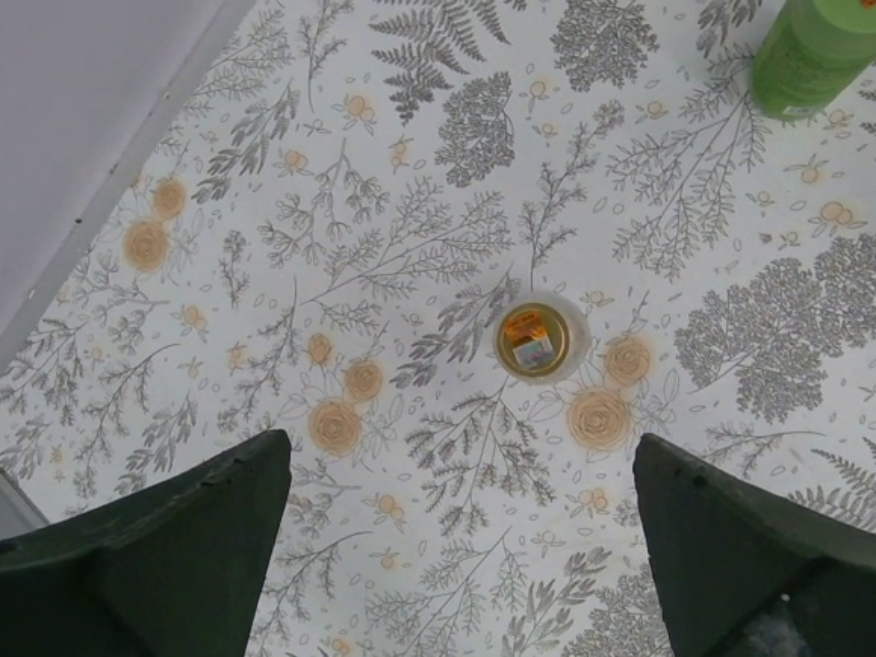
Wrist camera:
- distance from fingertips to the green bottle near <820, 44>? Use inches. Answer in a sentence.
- The fingertips are 9.7 inches from the green bottle near <820, 44>.
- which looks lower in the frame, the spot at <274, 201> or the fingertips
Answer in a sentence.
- In the frame, the fingertips appear lower than the spot at <274, 201>.
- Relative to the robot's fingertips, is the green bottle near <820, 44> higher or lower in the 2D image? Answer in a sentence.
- In the 2D image, the green bottle near <820, 44> appears higher than the robot's fingertips.
